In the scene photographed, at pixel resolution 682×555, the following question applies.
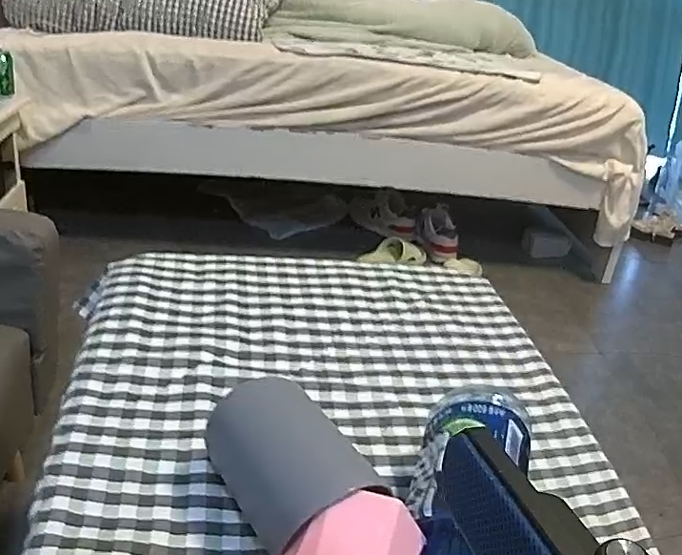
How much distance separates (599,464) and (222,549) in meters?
0.284

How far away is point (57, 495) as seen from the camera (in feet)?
0.989

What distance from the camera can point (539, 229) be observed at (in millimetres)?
1979

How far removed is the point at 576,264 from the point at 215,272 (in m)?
1.668

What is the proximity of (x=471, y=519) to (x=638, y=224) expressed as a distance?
254.8cm

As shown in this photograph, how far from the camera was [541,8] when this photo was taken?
114.06 inches

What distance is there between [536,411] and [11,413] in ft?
2.157

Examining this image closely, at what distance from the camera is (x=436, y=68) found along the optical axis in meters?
1.534

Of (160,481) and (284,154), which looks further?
(284,154)

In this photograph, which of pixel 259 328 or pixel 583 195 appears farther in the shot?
pixel 583 195

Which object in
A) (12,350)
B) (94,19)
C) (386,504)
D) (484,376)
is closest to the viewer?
(386,504)

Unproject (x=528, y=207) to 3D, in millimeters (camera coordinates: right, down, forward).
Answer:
(723, -257, 2152)

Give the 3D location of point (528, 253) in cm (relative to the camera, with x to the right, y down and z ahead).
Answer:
(64.5, -7.9, 193.4)

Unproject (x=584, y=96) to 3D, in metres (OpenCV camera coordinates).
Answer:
(0.739, -0.511, 1.570)

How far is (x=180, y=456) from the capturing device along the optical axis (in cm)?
35.3

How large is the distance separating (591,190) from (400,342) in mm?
1391

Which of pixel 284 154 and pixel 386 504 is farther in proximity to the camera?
pixel 284 154

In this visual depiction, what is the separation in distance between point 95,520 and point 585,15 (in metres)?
3.489

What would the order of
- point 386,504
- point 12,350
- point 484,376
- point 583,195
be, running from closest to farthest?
point 386,504
point 484,376
point 12,350
point 583,195

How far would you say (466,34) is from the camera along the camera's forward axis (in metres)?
1.945

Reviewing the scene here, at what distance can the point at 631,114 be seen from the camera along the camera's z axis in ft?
5.184

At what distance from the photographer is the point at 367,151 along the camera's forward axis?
153.2 centimetres

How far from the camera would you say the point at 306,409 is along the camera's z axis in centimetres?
32.5
